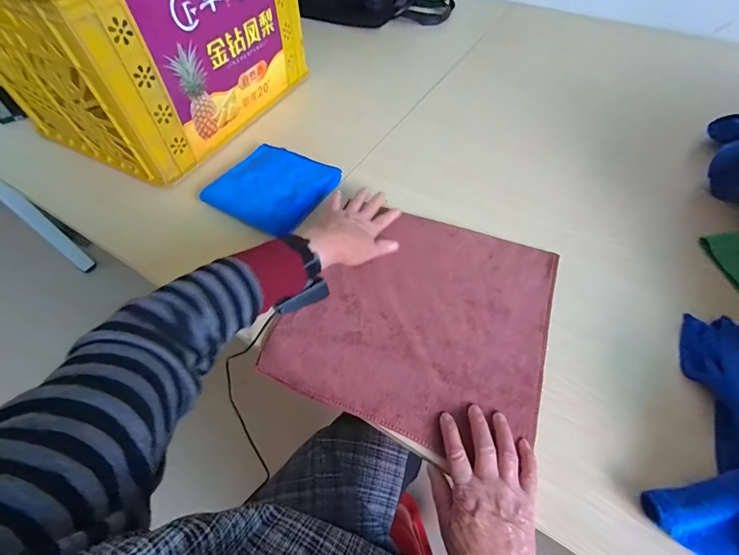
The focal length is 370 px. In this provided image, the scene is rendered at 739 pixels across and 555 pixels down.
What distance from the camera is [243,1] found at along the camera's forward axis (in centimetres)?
64.7

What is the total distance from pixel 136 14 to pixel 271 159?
0.26m

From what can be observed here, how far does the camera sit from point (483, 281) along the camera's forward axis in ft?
1.67

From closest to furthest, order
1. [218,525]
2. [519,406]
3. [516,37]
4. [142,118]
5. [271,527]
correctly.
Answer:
[218,525] < [271,527] < [519,406] < [142,118] < [516,37]

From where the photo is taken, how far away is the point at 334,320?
47.8cm

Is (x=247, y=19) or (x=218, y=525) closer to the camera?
(x=218, y=525)

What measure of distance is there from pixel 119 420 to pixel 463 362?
1.134 ft

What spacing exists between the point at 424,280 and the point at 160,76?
50.9 cm

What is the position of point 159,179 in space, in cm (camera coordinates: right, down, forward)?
(-38.6, -18.0, 67.4)

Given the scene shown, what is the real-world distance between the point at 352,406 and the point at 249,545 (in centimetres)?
20.5

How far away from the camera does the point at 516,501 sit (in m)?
0.35

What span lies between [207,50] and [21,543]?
2.258 feet

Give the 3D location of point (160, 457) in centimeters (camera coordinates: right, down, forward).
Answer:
(-14.3, 12.3, 25.1)

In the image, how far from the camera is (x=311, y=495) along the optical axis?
1.585ft

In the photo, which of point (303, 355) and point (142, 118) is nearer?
point (303, 355)

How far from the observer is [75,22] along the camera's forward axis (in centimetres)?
46.4

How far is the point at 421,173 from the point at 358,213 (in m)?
0.29

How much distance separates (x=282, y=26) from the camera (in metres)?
0.76

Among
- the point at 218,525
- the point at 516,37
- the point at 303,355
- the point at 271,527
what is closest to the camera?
the point at 218,525

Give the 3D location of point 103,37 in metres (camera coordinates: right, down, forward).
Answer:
(-0.349, -0.316, 0.482)

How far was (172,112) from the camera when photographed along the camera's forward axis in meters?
0.61

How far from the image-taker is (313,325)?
1.553ft

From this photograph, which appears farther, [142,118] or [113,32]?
[142,118]
